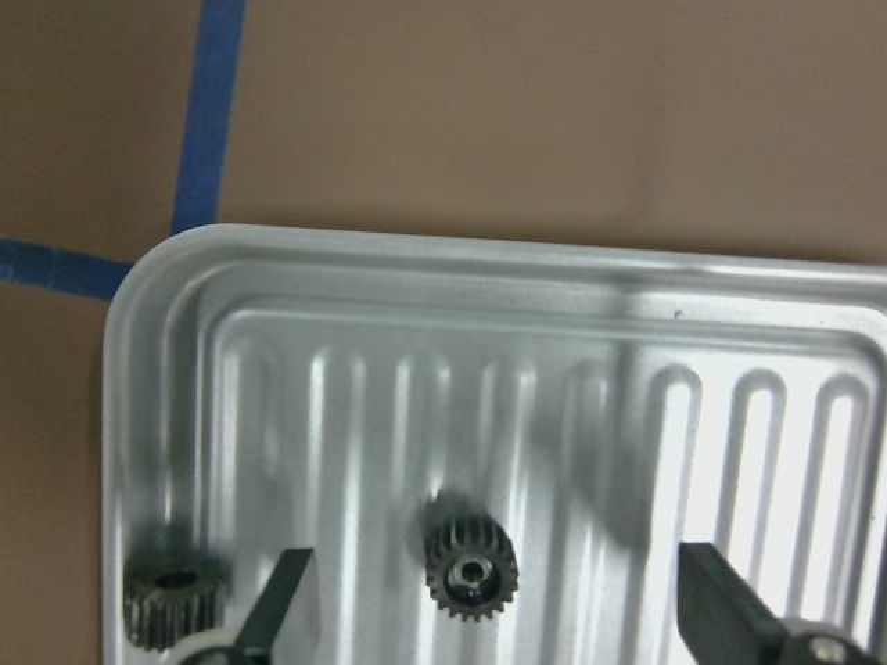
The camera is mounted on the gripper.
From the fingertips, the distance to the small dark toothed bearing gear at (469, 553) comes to 0.6 in.
